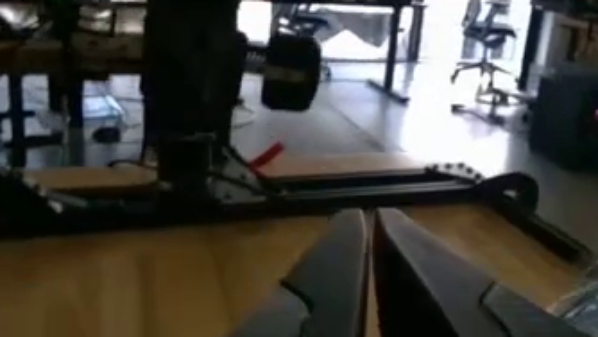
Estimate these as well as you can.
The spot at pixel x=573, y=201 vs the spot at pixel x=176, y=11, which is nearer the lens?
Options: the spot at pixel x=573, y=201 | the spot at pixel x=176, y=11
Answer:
the spot at pixel x=176, y=11
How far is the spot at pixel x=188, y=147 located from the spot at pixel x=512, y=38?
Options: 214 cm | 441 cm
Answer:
441 cm
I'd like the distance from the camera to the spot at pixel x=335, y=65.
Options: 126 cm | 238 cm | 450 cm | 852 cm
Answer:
450 cm
